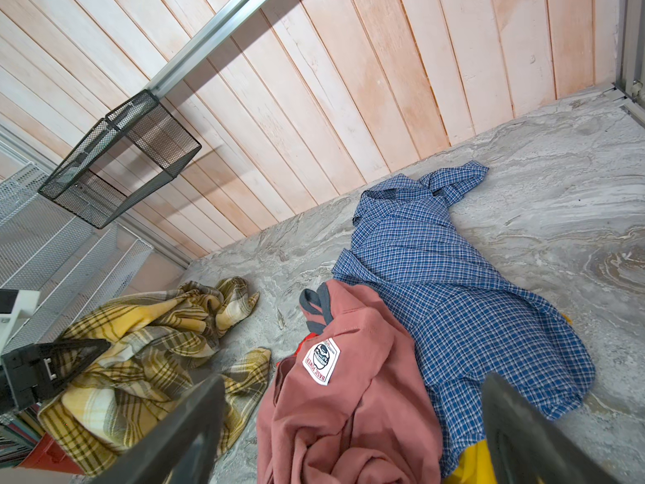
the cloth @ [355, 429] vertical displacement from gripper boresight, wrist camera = 191 mm down
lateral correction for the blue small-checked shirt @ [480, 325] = Right
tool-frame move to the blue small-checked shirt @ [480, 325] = 128 mm to the right; 112 mm down; 140 mm forward
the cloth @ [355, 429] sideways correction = 6 mm to the right
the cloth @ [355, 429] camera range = 265 mm
